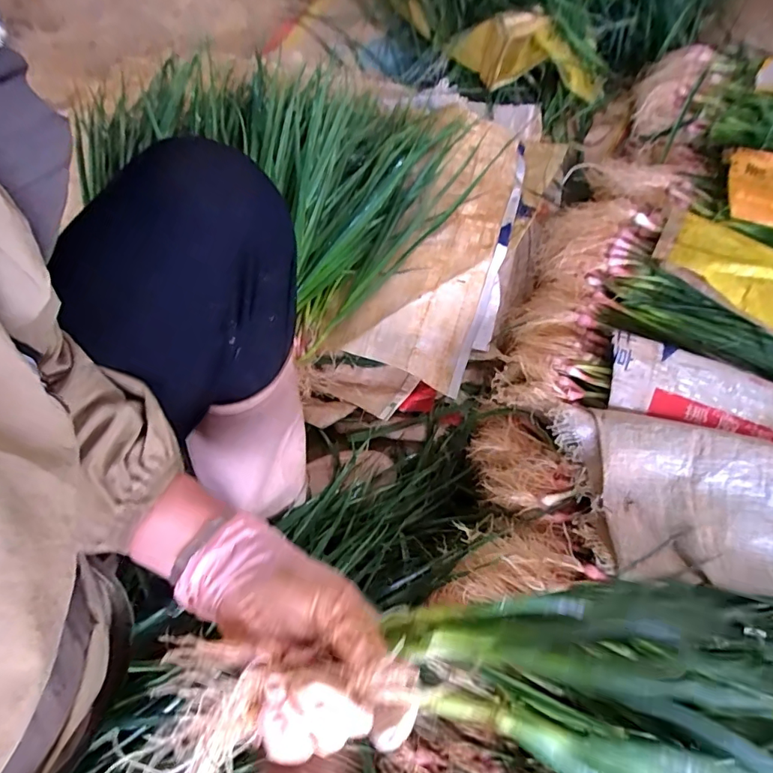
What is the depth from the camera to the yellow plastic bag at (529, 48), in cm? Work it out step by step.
Edges: (447, 56), (601, 78)
Real span across the view ≈ 32.7 cm
Span in the image = √((601 − 447)² + (78 − 56)²) = 156 px
Focal length ≈ 490 px
Distance from the camera = focal length × real span / span in the image = 490 × 32.7 / 156 = 102.7 cm
